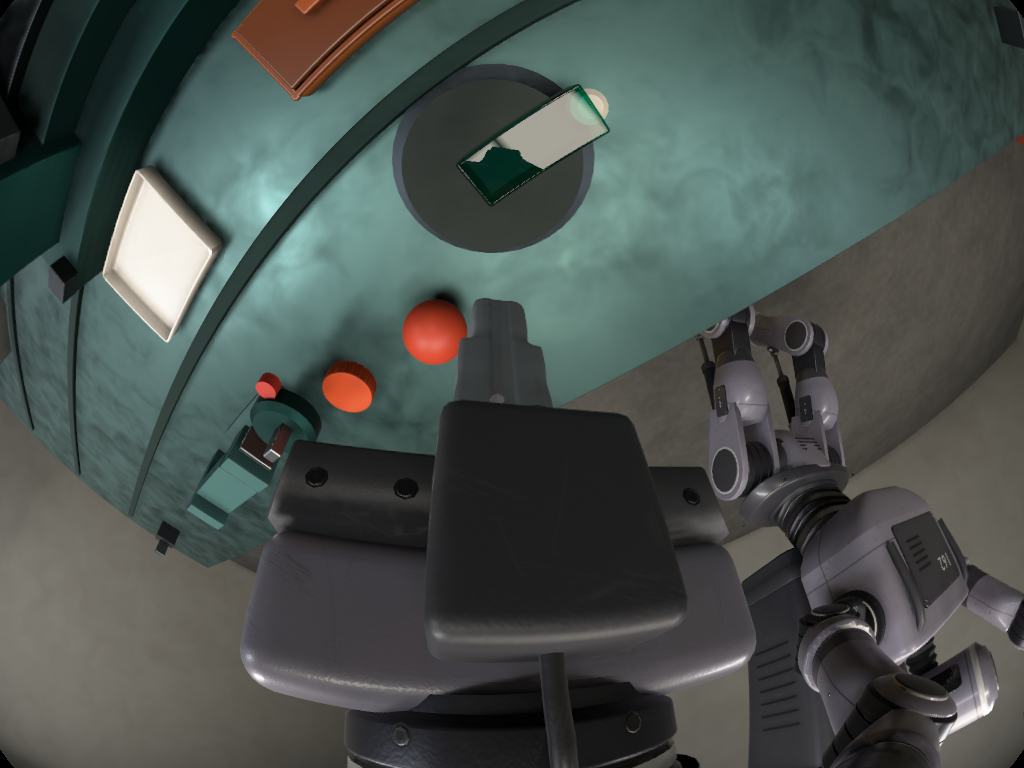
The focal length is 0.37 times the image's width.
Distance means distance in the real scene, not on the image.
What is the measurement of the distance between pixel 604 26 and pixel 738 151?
148 millimetres

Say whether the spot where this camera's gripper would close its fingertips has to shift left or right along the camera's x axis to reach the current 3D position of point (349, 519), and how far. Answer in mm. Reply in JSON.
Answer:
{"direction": "left", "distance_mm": 21}

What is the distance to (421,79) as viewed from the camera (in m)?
0.194

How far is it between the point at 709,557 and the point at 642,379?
147.8 centimetres

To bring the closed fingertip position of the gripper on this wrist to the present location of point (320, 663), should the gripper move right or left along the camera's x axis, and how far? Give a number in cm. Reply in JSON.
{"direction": "left", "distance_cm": 2.0}

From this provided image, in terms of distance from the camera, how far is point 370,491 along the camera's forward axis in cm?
6.5

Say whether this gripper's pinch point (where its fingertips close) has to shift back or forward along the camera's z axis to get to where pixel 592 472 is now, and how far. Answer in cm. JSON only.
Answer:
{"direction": "back", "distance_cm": 10.7}

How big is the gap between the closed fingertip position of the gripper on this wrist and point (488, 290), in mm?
177

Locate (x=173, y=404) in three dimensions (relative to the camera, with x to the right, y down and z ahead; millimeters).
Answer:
(-474, 29, 381)

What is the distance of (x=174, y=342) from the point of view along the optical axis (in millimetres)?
333

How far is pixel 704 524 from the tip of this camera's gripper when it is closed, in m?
0.112

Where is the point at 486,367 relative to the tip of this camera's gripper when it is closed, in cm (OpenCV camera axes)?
(0.0, 1.8, -4.4)

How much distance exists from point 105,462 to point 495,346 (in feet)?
3.511

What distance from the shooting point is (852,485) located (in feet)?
7.324

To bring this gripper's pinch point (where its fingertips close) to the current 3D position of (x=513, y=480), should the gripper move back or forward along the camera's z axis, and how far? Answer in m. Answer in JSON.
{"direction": "back", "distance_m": 0.110}

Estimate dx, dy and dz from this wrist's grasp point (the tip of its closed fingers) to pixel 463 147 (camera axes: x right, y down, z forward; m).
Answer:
(-0.024, -0.128, 0.052)

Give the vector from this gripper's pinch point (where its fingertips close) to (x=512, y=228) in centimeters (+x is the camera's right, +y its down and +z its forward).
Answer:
(0.8, -8.4, 9.1)

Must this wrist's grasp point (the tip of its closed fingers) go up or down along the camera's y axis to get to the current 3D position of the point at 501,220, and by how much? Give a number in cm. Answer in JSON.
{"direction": "up", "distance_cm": 8.9}

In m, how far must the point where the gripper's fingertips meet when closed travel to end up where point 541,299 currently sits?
0.184

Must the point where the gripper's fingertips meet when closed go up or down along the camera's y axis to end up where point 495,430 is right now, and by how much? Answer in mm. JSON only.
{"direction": "down", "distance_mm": 30}
